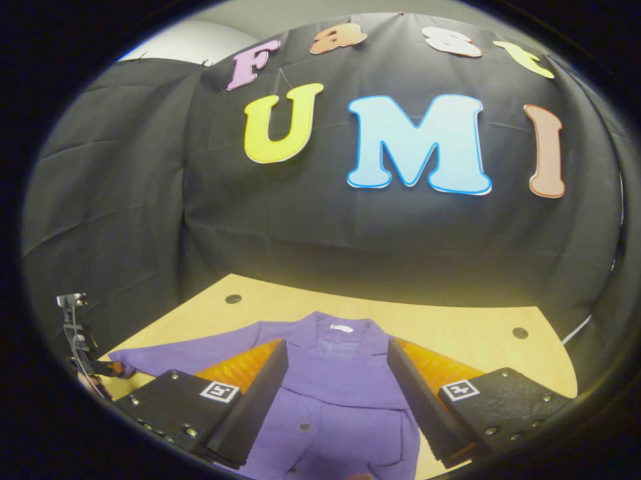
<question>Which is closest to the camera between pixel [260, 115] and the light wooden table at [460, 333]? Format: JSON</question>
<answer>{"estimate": "light wooden table at [460, 333]"}</answer>
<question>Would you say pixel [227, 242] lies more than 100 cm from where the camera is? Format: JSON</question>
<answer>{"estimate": false}</answer>
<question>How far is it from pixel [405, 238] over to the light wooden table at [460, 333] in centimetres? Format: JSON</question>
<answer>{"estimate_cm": 31.4}</answer>
